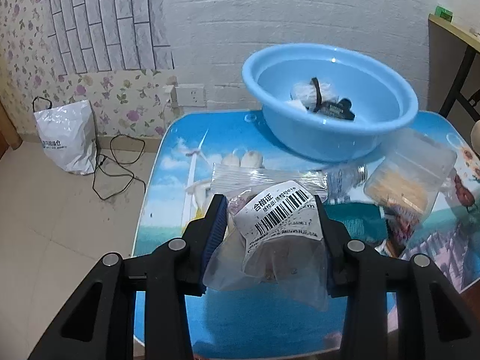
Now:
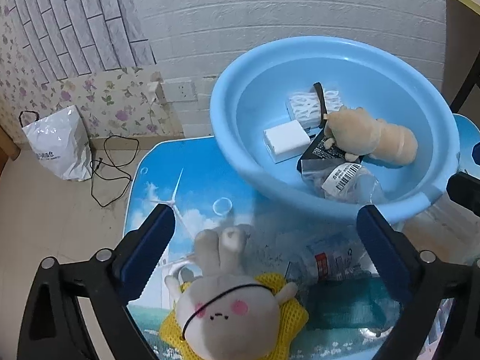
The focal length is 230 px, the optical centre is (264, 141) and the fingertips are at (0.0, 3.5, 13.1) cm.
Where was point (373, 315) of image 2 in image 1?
[365, 228]
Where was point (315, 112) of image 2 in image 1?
[312, 97]
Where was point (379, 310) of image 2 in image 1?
[369, 226]
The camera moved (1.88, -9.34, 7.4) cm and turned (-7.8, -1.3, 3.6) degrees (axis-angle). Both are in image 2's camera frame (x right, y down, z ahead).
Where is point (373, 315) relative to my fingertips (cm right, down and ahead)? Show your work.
In image 1: (365, 228)
Lens distortion: too large to triangulate
Estimated depth ≈ 13.9 cm
Right of the camera ≈ 9.4 cm
Down from the camera ≈ 15.0 cm
From the fingertips = (right, down, depth) − fingertips = (9.4, 15.0, 13.9) − (0.0, 3.5, 13.1) = (9.4, 11.5, 0.8) cm
Would the fingertips close on that exact spot? no
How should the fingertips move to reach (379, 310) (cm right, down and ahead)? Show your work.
In image 1: (369, 226)
Lens distortion: too large to triangulate
Estimated depth ≈ 14.0 cm
Right of the camera ≈ 9.9 cm
Down from the camera ≈ 14.6 cm
From the fingertips = (right, down, depth) − fingertips = (9.9, 14.6, 14.0) − (0.0, 3.5, 13.1) = (9.9, 11.1, 0.9) cm
Would the fingertips close on that exact spot? no
